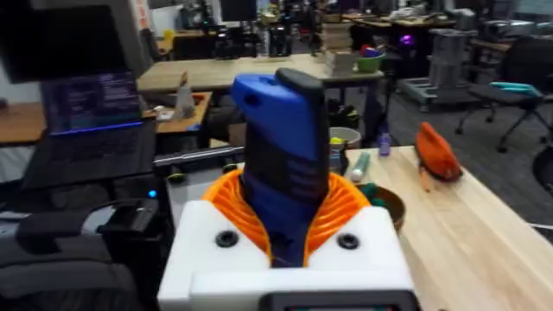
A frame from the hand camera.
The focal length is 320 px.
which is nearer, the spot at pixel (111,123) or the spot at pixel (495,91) The spot at pixel (111,123).
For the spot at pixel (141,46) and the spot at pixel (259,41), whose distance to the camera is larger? The spot at pixel (259,41).
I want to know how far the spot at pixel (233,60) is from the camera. 9.3 ft.
